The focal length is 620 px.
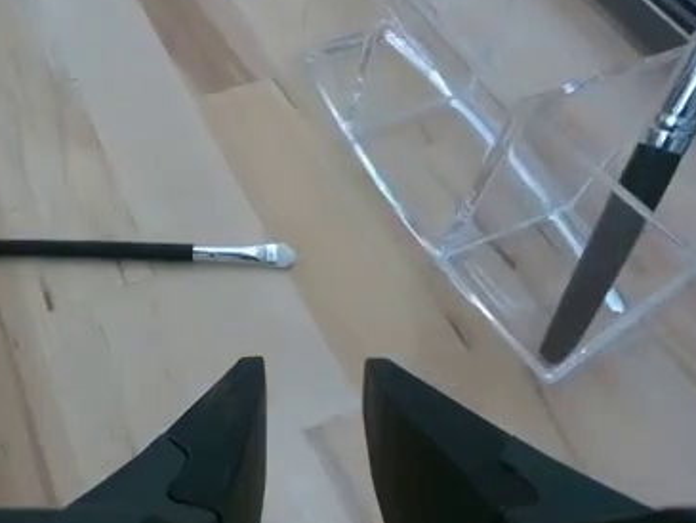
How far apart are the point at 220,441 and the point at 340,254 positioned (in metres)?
0.161

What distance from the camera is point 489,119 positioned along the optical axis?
0.284 m

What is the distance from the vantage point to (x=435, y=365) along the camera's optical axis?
0.701 feet

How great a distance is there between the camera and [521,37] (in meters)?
0.321

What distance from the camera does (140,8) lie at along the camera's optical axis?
0.284 m

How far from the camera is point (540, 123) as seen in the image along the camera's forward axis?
0.946ft

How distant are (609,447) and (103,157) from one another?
0.675 feet

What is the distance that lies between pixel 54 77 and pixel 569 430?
0.241 metres

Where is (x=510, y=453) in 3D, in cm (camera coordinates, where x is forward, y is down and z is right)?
(7.3, 2.2, 1.8)

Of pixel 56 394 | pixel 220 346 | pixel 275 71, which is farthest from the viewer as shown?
pixel 275 71

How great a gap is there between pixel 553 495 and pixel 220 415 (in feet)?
0.130

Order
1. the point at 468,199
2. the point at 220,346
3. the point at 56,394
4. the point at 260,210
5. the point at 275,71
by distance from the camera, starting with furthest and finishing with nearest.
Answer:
the point at 275,71 > the point at 468,199 > the point at 260,210 > the point at 220,346 > the point at 56,394

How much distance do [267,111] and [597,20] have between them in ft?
0.613

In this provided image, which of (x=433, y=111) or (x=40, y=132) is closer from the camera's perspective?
(x=40, y=132)

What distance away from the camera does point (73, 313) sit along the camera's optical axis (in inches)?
7.73

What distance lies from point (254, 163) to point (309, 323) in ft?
0.241

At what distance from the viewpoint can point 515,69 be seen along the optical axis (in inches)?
12.04

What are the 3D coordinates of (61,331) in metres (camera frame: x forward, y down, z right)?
(0.193, 0.023, -0.094)

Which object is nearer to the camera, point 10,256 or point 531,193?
point 10,256

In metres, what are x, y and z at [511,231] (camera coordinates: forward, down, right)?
(0.252, -0.011, 0.062)

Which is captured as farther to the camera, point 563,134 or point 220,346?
point 563,134

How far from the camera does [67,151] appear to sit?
0.760 ft

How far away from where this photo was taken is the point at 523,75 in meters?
0.304
